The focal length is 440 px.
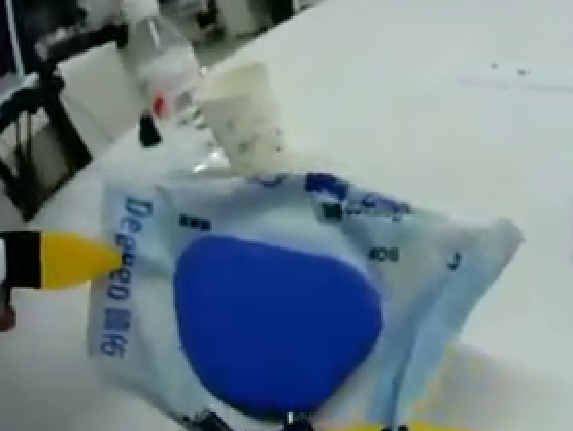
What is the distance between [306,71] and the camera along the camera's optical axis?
0.55 m

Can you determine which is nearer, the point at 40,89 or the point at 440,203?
the point at 440,203

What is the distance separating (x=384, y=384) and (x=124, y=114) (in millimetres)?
1989

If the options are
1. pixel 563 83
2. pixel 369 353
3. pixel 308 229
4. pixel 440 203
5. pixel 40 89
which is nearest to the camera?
pixel 369 353

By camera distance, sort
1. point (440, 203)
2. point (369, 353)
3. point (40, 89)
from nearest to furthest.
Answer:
point (369, 353)
point (440, 203)
point (40, 89)

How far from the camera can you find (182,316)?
213mm

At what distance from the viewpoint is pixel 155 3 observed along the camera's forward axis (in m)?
0.35

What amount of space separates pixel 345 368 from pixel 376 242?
5.2 centimetres

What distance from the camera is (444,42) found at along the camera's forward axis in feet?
1.63

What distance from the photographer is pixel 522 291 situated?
0.651 ft

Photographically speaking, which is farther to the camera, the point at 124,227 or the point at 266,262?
the point at 124,227

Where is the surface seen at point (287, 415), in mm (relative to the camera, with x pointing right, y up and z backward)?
(-3, -82, -167)

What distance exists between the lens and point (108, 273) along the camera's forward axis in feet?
0.73

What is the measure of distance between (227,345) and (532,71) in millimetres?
387

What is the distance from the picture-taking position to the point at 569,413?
0.14m

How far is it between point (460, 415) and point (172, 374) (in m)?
0.14

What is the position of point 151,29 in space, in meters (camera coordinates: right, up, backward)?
(-0.127, 0.161, -0.350)

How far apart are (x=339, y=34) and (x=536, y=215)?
20.36 inches

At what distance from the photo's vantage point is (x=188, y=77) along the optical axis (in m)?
0.38

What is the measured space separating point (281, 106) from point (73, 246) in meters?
0.33

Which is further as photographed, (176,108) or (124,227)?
(176,108)

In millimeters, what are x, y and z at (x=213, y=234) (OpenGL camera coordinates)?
(-37, -9, -220)

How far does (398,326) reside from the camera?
15.6 cm
